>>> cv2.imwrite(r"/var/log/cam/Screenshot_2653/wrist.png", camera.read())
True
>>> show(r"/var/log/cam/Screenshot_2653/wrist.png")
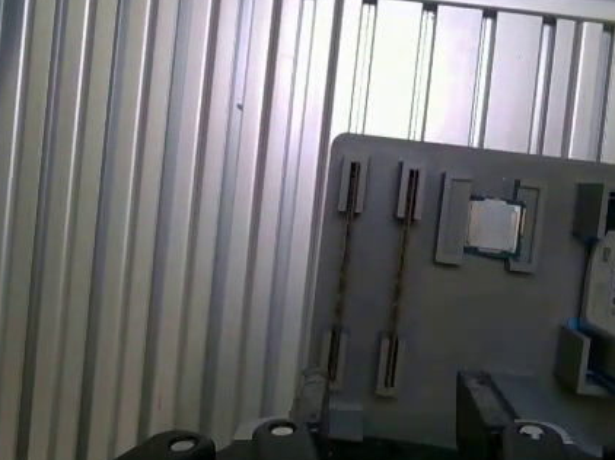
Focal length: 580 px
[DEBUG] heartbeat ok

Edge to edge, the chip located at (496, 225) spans 1.3 in.
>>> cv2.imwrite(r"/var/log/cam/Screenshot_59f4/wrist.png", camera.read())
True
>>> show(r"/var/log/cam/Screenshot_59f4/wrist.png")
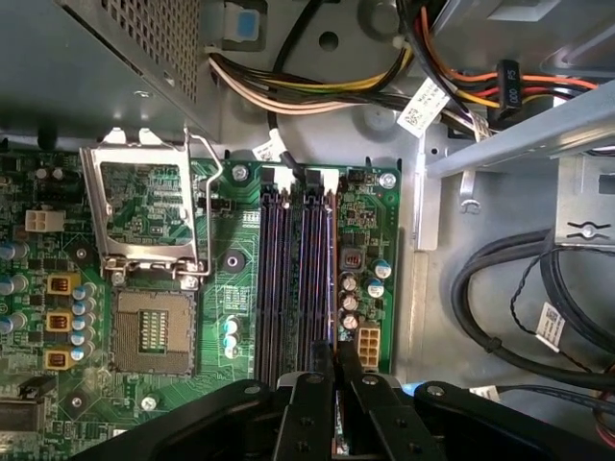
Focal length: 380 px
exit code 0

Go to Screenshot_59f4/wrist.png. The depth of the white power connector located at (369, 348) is 7.1 in.
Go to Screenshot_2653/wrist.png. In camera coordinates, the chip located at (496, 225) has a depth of 14.2 in.
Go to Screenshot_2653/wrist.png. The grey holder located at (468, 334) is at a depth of 14.6 in.
